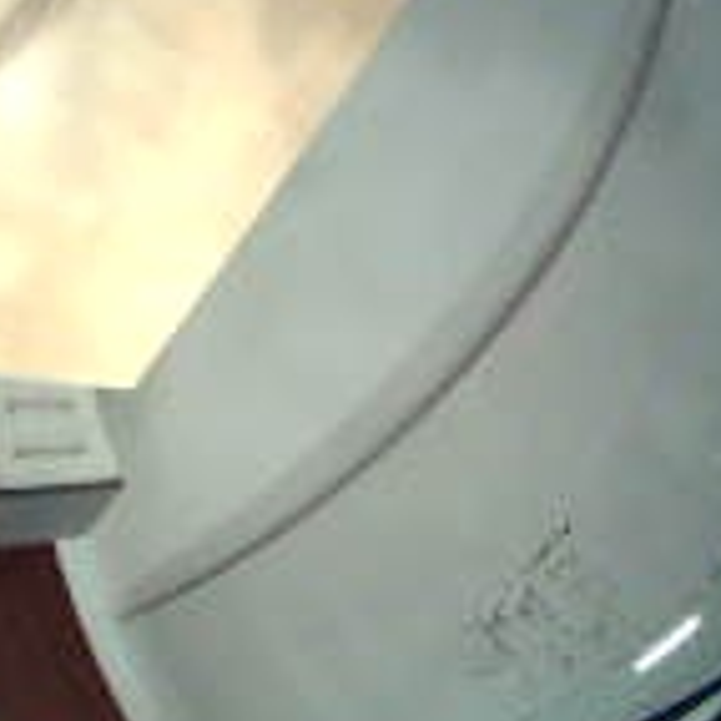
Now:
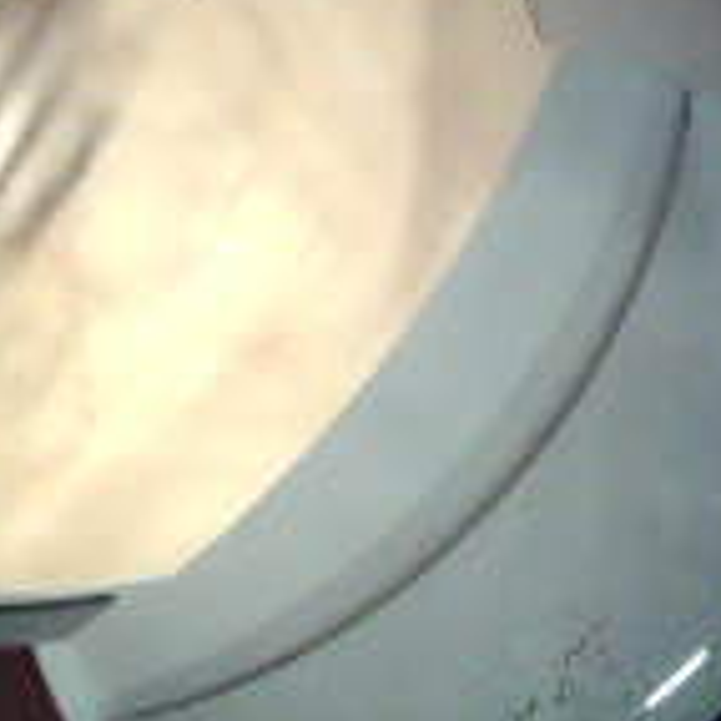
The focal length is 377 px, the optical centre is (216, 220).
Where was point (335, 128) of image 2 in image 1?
out of view
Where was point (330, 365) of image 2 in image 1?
[224, 167]
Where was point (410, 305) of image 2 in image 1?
[301, 131]
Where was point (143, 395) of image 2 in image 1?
[70, 154]
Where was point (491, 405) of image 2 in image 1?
[453, 286]
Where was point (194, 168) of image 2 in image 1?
[80, 1]
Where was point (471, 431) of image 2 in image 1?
[434, 310]
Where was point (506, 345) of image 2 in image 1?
[468, 230]
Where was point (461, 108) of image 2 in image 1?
out of view
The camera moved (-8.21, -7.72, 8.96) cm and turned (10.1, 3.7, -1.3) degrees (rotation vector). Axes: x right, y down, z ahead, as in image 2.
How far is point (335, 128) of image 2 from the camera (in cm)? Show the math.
Same point in image 1: out of view, so can't triangulate
Estimated depth ≈ 13.9 cm
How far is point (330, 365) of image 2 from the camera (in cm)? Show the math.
Same point in image 1: (224, 167)
Lens distortion: too large to triangulate
Estimated depth ≈ 21.5 cm
